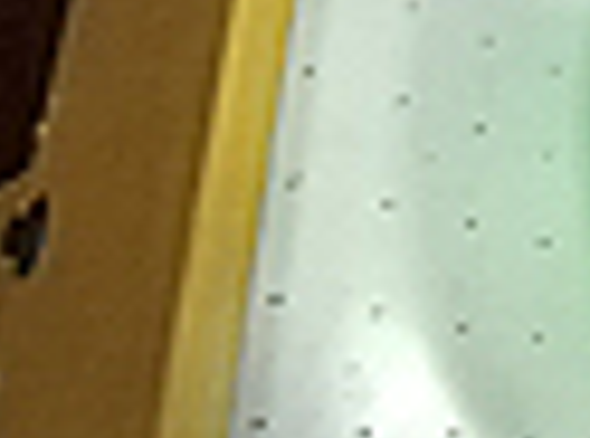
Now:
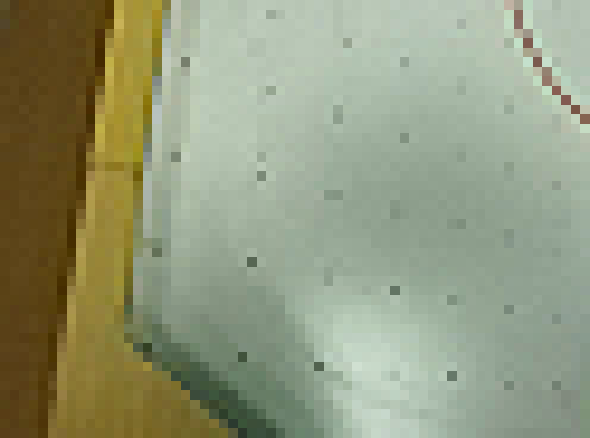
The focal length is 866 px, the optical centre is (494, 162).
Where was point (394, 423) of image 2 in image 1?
out of view
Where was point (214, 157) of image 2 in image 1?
out of view
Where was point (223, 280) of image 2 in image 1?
out of view
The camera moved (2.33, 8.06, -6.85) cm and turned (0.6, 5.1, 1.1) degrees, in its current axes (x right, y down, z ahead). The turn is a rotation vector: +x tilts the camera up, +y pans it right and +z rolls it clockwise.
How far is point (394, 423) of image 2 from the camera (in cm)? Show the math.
In image 1: out of view, so can't triangulate
Depth ≈ 25.7 cm
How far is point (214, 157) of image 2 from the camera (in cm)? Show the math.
In image 1: out of view, so can't triangulate
Depth ≈ 23.4 cm
